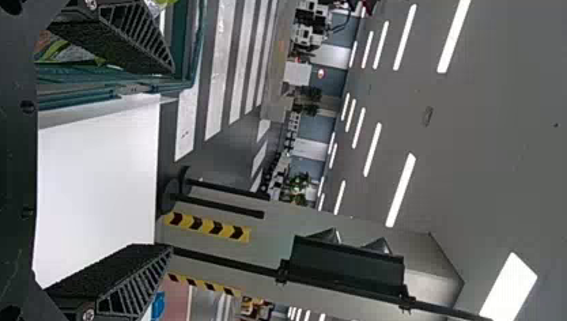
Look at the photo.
Operator: Which is closest to the camera between the spot at pixel (287,67) and the spot at pixel (186,310)?
Robot: the spot at pixel (186,310)
Operator: How far off is the spot at pixel (544,19) from whoever took this picture? In m, please.
Robot: 2.24 m
Operator: What's the range from the camera to the spot at pixel (207,112)? In m, please.
Robot: 3.26 m
